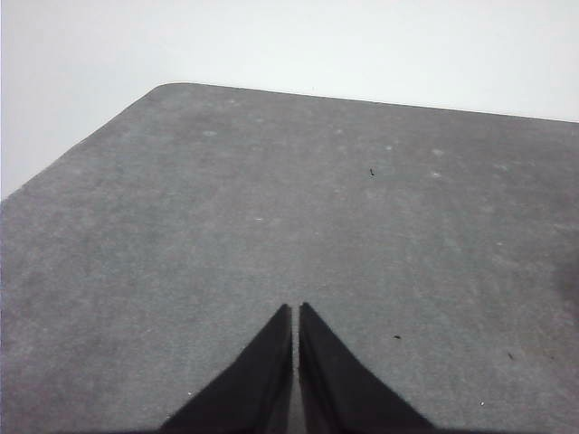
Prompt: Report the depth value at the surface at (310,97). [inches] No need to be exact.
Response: About 27 in.

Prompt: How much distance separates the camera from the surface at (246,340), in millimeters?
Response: About 259 mm.

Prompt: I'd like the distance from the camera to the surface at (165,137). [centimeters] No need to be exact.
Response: About 51 cm.

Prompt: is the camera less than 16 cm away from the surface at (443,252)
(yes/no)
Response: No.

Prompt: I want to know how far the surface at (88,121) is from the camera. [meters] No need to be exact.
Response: About 0.74 m.

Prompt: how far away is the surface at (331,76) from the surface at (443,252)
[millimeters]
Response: About 430 mm.

